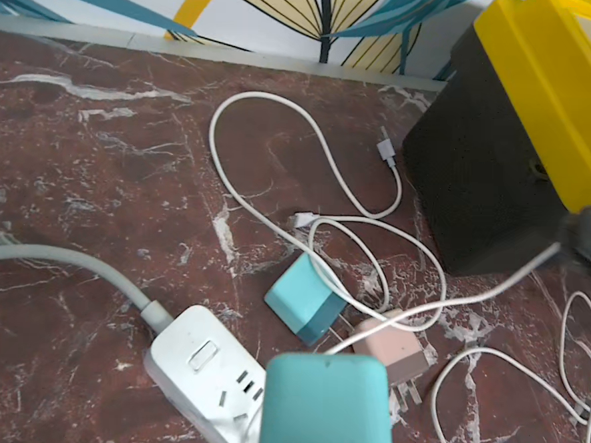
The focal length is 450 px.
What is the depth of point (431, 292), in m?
0.382
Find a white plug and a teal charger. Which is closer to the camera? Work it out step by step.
White plug: at (200, 363), depth: about 24.9 cm
Teal charger: at (302, 299), depth: about 29.4 cm
Comparison: 24.9 < 29.4
Answer: white plug
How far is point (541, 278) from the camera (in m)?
0.455
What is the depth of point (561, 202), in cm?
28.4
